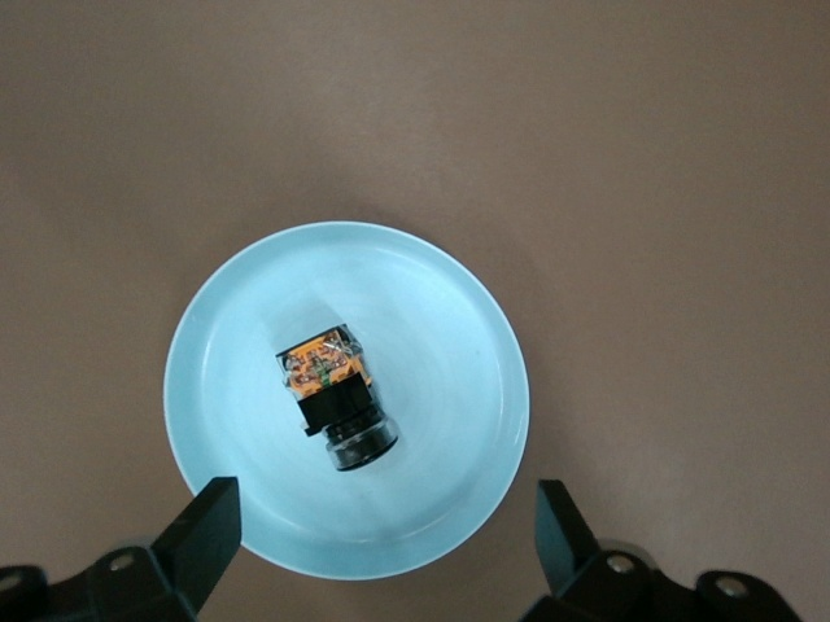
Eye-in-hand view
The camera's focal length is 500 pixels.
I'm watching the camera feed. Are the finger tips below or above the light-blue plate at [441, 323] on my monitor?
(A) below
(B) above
(A) below
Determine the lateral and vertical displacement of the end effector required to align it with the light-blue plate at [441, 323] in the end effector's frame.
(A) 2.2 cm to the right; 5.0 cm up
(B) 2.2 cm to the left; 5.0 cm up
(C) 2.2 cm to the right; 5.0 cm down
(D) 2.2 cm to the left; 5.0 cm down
(A) 2.2 cm to the right; 5.0 cm up
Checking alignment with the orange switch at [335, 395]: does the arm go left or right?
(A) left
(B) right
(A) left
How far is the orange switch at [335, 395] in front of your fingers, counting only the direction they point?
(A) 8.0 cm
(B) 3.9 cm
(A) 8.0 cm
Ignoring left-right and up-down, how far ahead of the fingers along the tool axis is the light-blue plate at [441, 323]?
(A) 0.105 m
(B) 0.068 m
(A) 0.105 m
